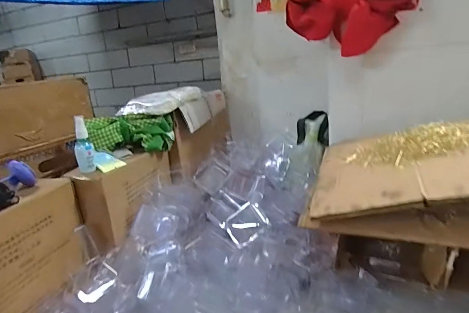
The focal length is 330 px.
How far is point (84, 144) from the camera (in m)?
0.69
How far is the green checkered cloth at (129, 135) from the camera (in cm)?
83.3
